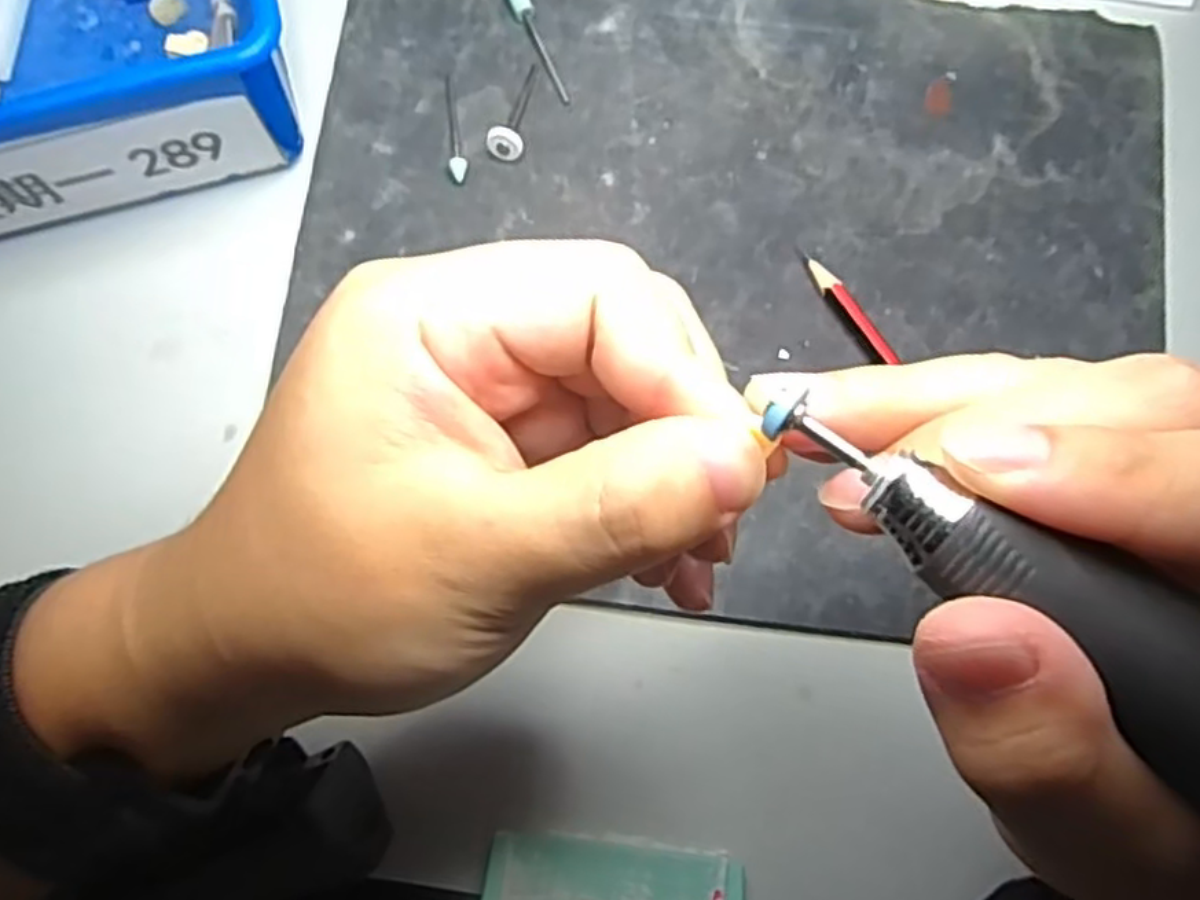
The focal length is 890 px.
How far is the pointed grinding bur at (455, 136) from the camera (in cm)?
31.4
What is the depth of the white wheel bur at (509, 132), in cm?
31.3
